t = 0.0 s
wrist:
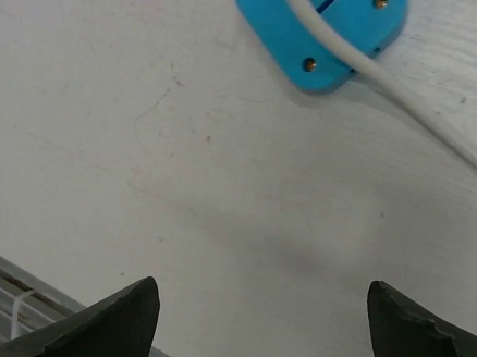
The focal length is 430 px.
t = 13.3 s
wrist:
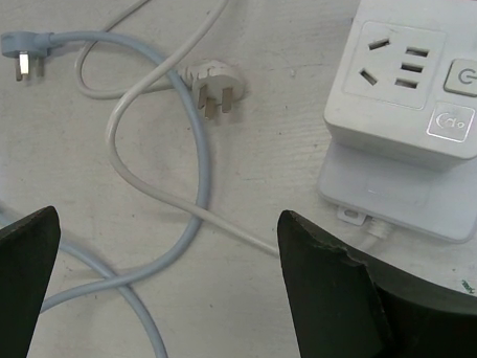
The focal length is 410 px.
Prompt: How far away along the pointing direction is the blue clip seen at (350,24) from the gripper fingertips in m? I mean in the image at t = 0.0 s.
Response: 0.093

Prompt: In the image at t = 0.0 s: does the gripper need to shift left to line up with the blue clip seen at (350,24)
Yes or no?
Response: no

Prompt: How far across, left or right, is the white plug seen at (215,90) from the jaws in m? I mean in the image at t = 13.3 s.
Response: right: 0.026

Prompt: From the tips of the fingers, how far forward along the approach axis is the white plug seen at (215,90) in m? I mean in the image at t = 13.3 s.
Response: 0.132

